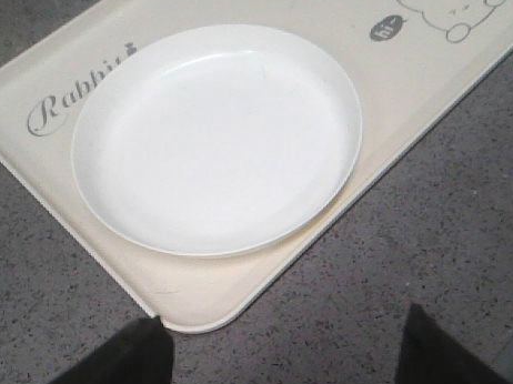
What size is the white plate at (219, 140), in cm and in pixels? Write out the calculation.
True span: about 18.2 cm
Opposite edges: (73, 140), (360, 140)
Span in the image = 360 - 73 = 287 px
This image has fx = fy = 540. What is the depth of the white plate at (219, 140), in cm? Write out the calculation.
Depth = focal length * true span / span in the image = 540 * 18.2 / 287 = 34.2 cm
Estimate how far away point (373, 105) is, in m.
0.37
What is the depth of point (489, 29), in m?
0.39
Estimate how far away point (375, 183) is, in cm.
33.9
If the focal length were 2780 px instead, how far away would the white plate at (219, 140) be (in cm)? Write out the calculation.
Depth = focal length * true span / span in the image = 2780 * 18.2 / 287 = 176.3 cm
